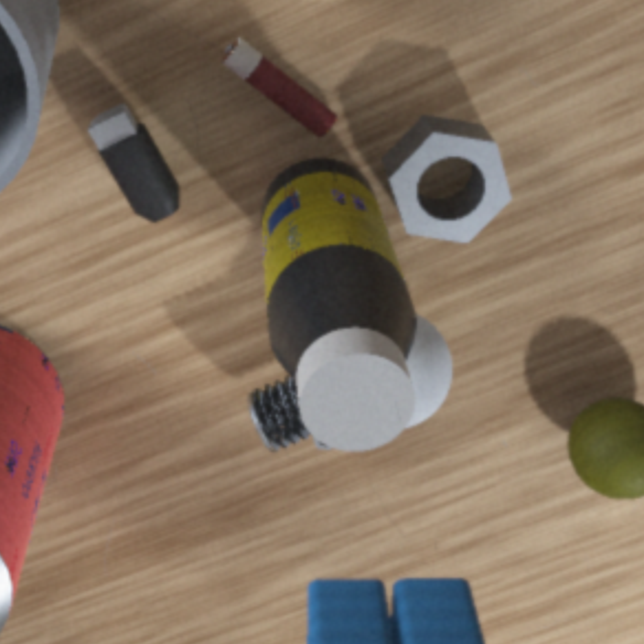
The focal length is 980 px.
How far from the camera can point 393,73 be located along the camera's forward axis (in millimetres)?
339

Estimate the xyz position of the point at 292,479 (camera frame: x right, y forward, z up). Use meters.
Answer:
(-0.013, 0.424, -0.066)

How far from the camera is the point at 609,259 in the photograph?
0.383m

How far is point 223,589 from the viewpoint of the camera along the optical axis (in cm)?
45.2

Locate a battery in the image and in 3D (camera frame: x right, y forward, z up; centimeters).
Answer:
[278,87], at (-1.5, 32.8, 8.0)

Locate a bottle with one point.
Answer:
(338, 305)

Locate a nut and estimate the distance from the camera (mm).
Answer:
(466,201), 354 mm

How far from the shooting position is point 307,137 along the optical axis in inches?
13.72

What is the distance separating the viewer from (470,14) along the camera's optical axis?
0.331 meters

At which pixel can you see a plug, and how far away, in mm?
(135, 164), 331 mm

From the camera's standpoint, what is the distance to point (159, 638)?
0.464m

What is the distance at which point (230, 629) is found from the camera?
0.464 meters

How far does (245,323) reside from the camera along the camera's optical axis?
1.262ft
